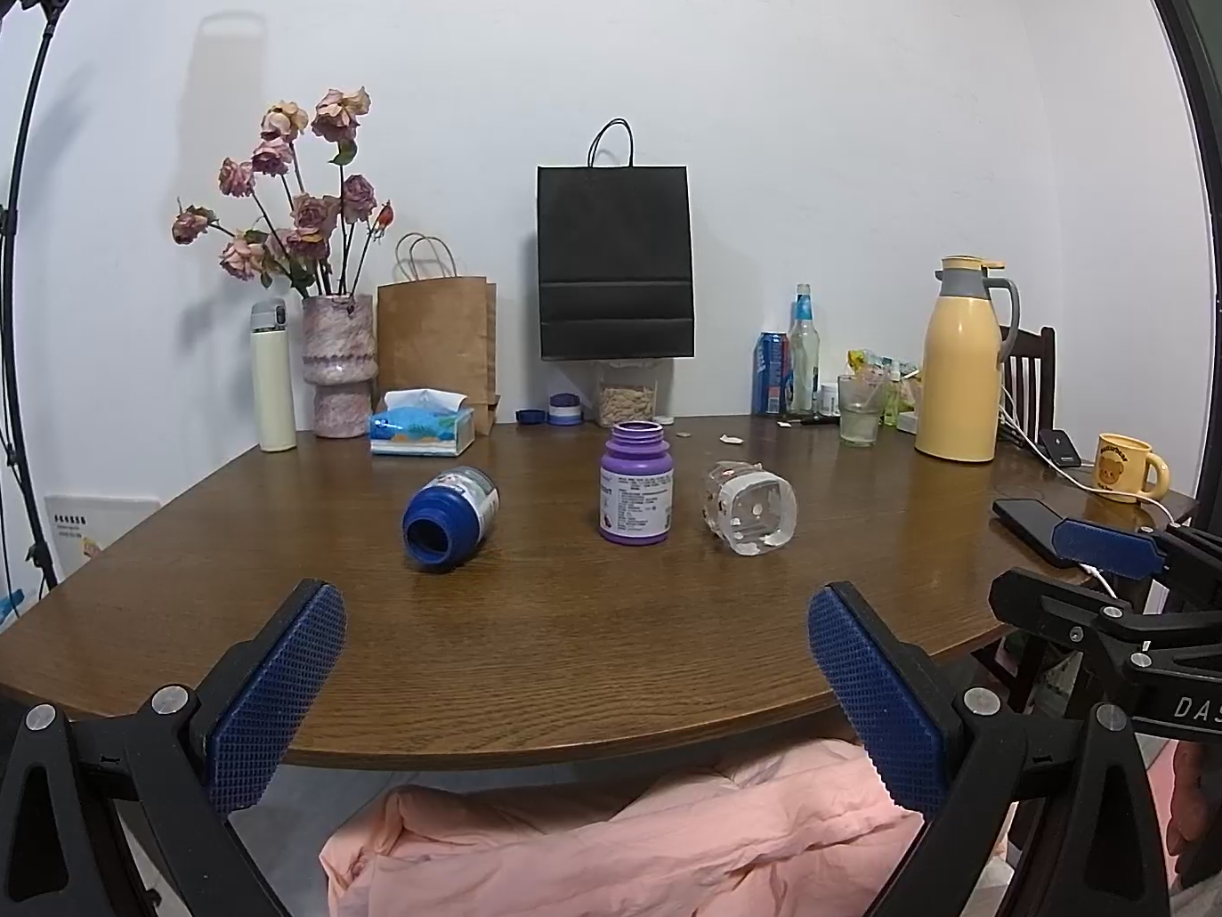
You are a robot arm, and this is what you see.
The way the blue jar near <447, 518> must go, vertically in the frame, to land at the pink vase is up.
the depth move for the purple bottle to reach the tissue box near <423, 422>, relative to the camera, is farther
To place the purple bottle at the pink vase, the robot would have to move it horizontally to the left in the image.
